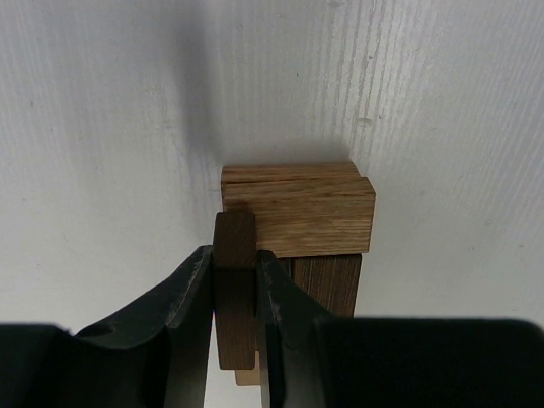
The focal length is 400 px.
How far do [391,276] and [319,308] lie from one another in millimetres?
139

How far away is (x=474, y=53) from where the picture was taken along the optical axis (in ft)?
0.512

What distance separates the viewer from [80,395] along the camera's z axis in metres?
0.039

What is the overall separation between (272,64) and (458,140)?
0.287ft

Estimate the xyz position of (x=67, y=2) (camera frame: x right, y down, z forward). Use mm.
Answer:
(-73, -72, 137)

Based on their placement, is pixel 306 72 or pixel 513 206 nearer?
pixel 306 72

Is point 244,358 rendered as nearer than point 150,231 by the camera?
Yes

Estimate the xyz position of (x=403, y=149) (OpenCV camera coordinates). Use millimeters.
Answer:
(57, -24, 176)

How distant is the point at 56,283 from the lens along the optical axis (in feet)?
0.680

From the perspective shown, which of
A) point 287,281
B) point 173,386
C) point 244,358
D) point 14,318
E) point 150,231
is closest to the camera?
point 173,386

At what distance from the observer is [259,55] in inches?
5.96

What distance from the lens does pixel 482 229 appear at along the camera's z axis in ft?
0.663

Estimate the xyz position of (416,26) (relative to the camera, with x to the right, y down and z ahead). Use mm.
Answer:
(54, -66, 150)

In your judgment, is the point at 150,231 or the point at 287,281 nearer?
the point at 287,281

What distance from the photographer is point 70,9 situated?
13.9 cm

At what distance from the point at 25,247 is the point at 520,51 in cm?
23.8

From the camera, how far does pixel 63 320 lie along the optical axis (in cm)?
22.2

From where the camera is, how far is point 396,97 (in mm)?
164

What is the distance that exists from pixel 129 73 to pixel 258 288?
0.326 ft

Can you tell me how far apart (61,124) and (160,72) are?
0.049 metres

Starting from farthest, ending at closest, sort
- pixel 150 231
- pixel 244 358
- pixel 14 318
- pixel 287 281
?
pixel 14 318 → pixel 150 231 → pixel 244 358 → pixel 287 281

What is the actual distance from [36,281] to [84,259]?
3.3 centimetres

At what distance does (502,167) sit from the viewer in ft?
0.604
